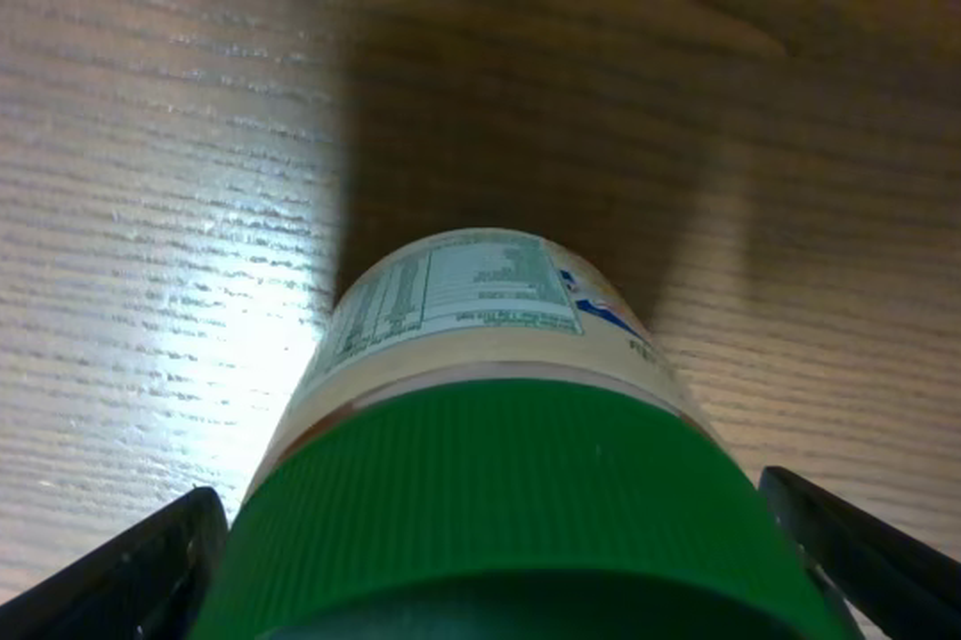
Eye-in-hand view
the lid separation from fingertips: 48 millimeters
